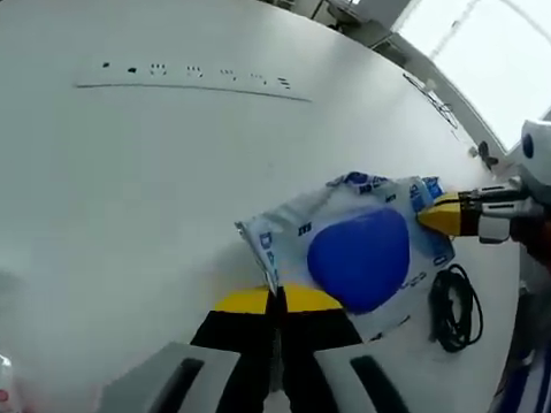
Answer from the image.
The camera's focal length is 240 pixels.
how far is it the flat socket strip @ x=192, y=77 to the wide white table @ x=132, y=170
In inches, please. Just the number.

5.5

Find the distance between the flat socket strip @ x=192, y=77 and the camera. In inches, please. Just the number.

8.8

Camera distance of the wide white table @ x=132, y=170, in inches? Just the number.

5.7

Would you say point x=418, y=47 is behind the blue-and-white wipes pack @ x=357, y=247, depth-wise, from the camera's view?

yes

